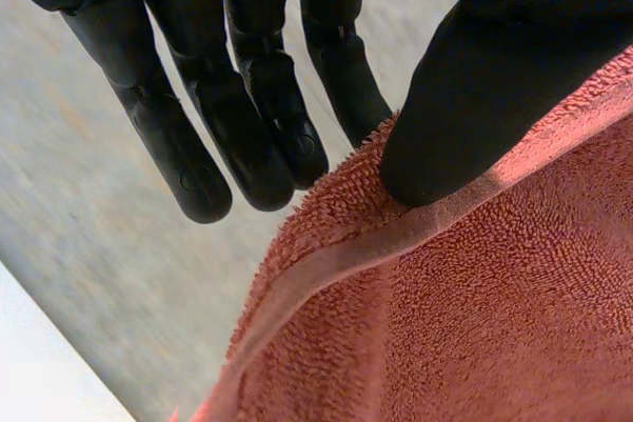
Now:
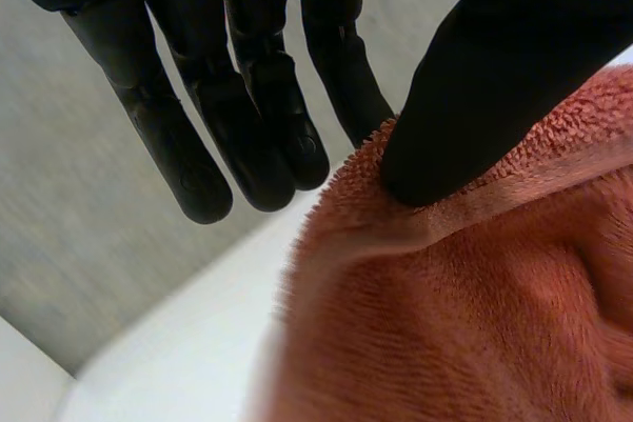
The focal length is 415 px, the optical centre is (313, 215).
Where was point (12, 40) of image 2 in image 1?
[171, 213]
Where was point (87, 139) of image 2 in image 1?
[219, 283]
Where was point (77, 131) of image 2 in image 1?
[212, 276]
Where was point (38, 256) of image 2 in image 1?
[176, 379]
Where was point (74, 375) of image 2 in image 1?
out of view
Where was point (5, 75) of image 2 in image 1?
[165, 238]
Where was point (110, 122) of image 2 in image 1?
[236, 269]
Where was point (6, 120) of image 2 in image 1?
[162, 271]
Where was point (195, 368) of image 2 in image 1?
out of view
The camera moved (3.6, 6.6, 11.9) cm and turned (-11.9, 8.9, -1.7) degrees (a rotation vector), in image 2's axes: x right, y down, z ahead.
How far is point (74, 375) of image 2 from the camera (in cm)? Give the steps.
Same point in image 1: out of view, so can't triangulate
Estimated depth ≈ 58.6 cm
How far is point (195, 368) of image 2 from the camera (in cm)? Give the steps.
Same point in image 1: out of view, so can't triangulate
Estimated depth ≈ 38.5 cm
